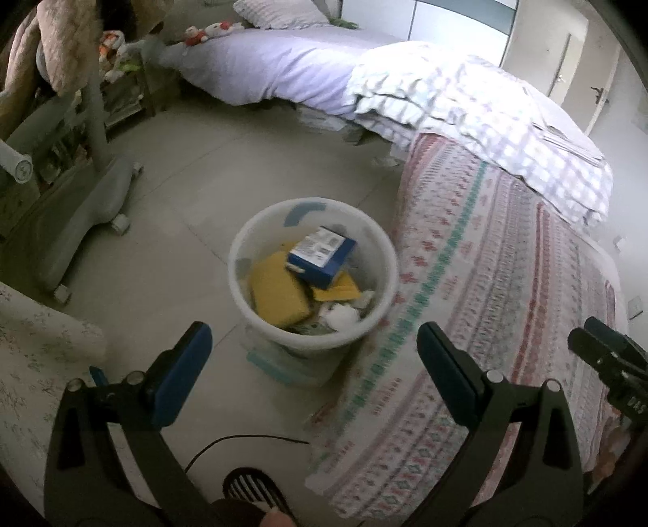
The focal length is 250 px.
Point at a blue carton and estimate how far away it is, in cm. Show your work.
Position in the image: (322, 256)
Edge pixels: (298, 242), (342, 268)
Size in the image = √((342 − 298)² + (268 − 242)²) = 51 px
Real size ≈ 5.9 cm
Depth = focal length × real size ÷ size in the image = 250 × 5.9 ÷ 51 = 28.9 cm
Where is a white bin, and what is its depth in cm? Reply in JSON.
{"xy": [381, 251], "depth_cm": 28.5}
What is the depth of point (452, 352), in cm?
7.9
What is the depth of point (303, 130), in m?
0.964
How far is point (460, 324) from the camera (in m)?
0.227
